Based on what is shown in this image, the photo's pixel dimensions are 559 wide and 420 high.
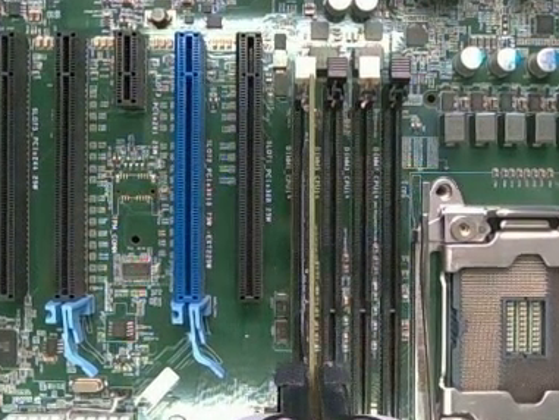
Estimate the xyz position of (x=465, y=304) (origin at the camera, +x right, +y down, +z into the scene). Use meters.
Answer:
(0.064, 0.033, 0.200)

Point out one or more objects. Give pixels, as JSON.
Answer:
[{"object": "ram", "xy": [311, 290]}]

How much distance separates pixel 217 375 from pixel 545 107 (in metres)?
0.148

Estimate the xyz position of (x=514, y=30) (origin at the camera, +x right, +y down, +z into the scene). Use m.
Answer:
(0.083, -0.063, 0.200)

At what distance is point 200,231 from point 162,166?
0.089 ft

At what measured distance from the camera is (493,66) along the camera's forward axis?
0.644 feet

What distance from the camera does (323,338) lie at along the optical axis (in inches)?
7.92

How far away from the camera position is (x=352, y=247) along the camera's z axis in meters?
0.200

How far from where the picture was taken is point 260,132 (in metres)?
0.194

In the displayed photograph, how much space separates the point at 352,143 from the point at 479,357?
0.086 m

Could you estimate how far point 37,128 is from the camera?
7.86 inches

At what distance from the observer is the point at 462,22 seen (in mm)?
199

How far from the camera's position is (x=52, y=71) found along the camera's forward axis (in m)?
0.199

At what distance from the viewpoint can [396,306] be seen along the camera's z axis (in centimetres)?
19.8

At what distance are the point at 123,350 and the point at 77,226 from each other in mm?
46
